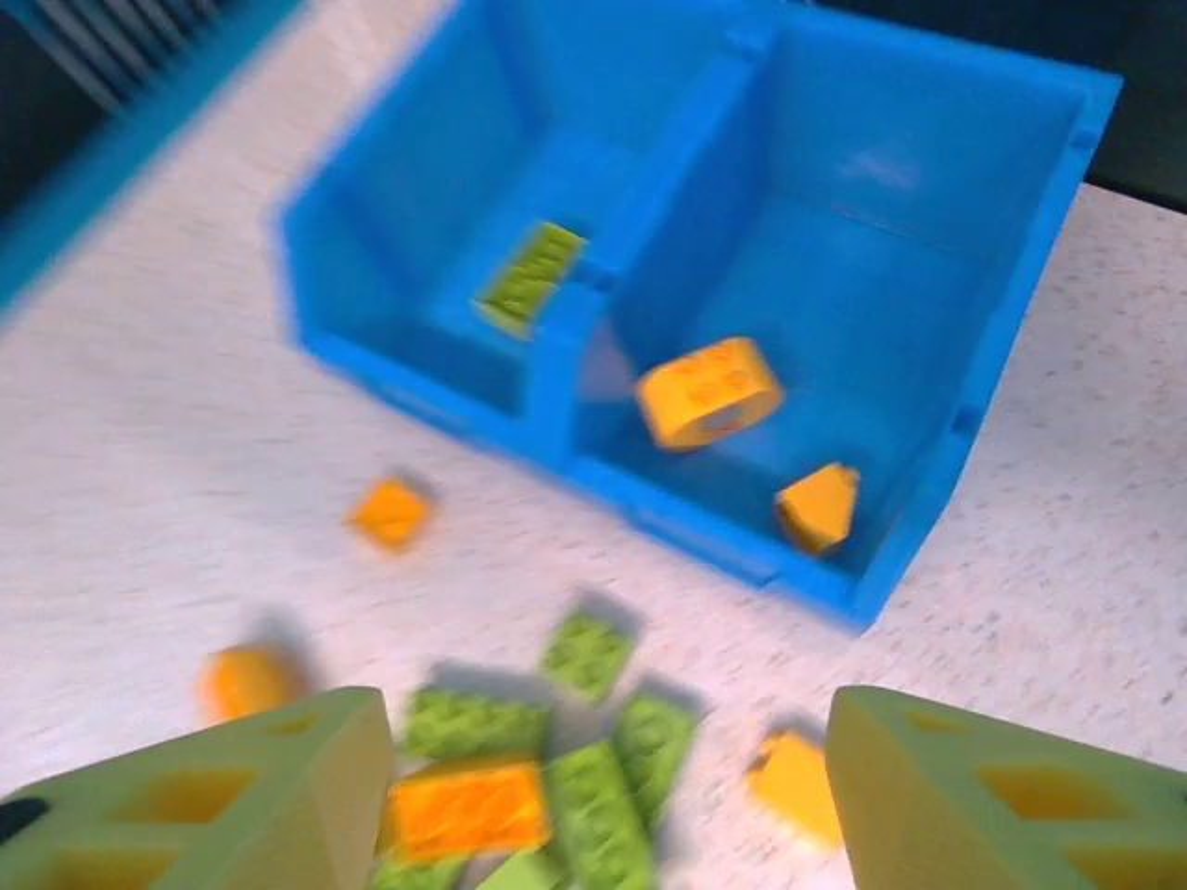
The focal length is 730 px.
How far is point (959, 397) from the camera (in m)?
0.251
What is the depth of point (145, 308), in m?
0.468
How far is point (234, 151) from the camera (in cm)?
51.3
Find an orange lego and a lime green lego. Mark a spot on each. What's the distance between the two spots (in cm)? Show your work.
Orange lego: at (472, 807), depth ≈ 29.3 cm
Lime green lego: at (525, 286), depth ≈ 39.8 cm
Gap in the image plane ≈ 23.6 cm
Depth gap = 39.8 - 29.3 = 10.5 cm
Total distance = √(gap in the image plane² + depth gap²) = √(23.6² + 10.5²) = 25.8 cm
